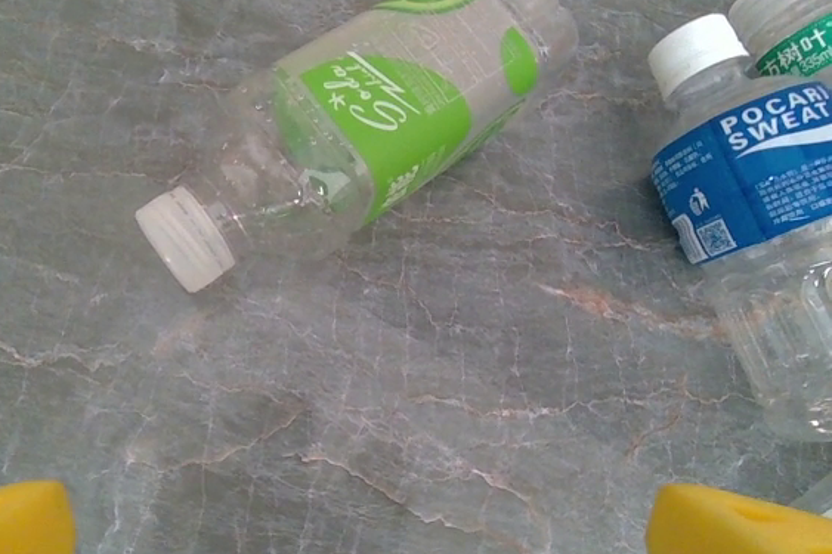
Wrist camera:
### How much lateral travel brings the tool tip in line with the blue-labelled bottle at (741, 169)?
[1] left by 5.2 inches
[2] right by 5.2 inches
[2]

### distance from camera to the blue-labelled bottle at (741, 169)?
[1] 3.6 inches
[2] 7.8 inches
[2]

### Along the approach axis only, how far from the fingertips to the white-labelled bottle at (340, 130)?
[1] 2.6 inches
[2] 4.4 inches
[2]

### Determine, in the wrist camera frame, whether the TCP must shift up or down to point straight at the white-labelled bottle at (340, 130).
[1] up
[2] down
[1]

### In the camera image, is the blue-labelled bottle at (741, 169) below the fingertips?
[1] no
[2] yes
[1]

